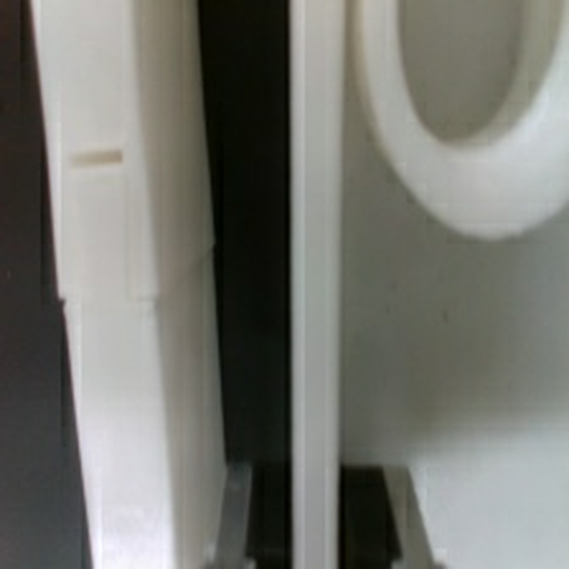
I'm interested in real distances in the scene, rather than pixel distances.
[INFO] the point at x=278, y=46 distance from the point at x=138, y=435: 2.3 in
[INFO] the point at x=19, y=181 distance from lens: 4.3 in
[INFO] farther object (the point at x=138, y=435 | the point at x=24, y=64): the point at x=24, y=64
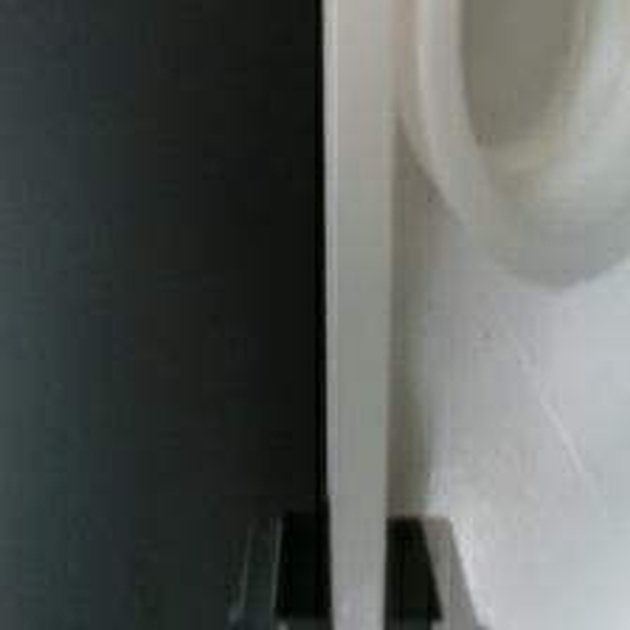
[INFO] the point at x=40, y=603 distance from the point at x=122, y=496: 1.3 in
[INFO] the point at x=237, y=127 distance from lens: 3.7 in
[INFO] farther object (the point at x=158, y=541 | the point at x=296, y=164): the point at x=158, y=541
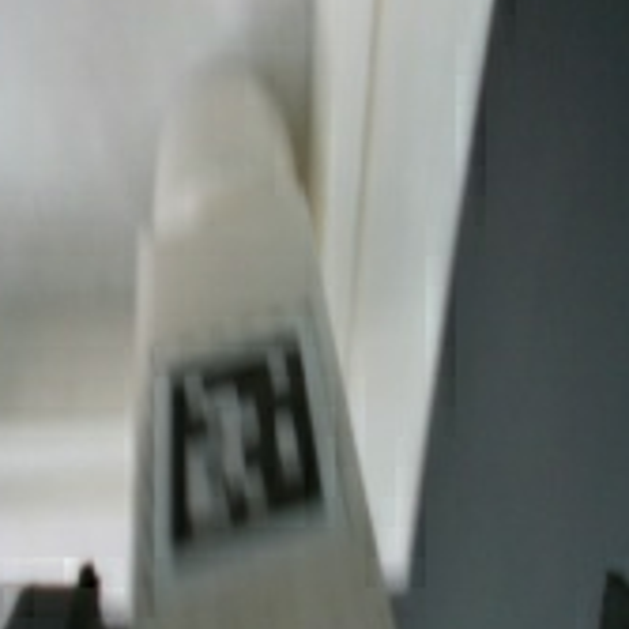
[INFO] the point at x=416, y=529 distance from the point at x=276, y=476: 5.3 in
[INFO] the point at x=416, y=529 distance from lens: 8.1 in
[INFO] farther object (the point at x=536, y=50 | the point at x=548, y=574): the point at x=548, y=574
